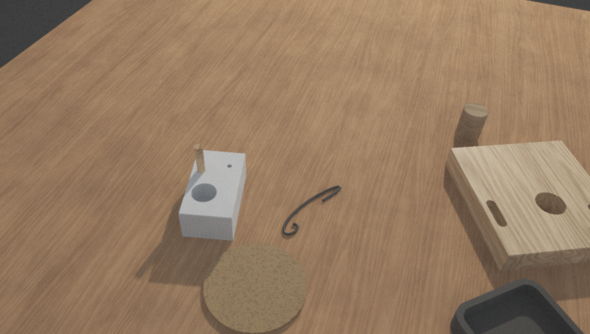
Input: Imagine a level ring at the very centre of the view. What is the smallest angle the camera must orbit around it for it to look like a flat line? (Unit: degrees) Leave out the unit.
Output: 44
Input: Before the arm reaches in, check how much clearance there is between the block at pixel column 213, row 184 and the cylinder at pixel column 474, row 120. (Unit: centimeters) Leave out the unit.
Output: 26
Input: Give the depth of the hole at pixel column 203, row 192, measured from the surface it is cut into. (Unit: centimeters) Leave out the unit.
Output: 2
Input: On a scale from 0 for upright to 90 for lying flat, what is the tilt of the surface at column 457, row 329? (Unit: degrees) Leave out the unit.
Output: 0
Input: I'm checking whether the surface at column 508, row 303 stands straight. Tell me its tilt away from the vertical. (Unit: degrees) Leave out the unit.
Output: 90
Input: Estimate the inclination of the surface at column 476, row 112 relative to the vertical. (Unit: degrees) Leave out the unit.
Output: 90
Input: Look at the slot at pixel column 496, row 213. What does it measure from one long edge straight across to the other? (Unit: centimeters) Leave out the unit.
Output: 1
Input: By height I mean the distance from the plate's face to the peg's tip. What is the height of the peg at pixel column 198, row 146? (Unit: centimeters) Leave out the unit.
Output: 3
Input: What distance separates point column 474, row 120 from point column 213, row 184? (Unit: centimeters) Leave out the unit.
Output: 31
